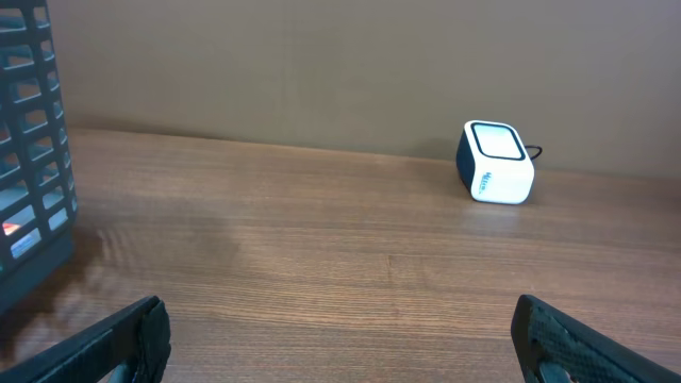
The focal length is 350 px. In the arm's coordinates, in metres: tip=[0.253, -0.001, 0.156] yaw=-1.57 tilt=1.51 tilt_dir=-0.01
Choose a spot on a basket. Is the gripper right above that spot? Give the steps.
Basket: pixel (36, 176)
Going straight down, the gripper lands: below the picture
Error right in the picture ≈ -0.234 m
Error up in the picture ≈ 0.176 m
Picture right, in the arm's axes = (cos(yaw), sin(yaw)) = (cos(-1.57), sin(-1.57)) = (0.001, -1.000)
Picture up, in the arm's axes = (-sin(yaw), cos(yaw)) = (1.000, 0.001)
Move = error right × picture right + error up × picture up = -0.234 × (0.001, -1.000) + 0.176 × (1.000, 0.001) = (0.176, 0.234) m
New position = tip + move = (0.253, -0.001) + (0.176, 0.234) = (0.429, 0.233) m
Length of the move = √(0.176² + 0.234²) = 0.293 m
Lined up (within 0.02 m)? 0.293 ≥ 0.02, so no
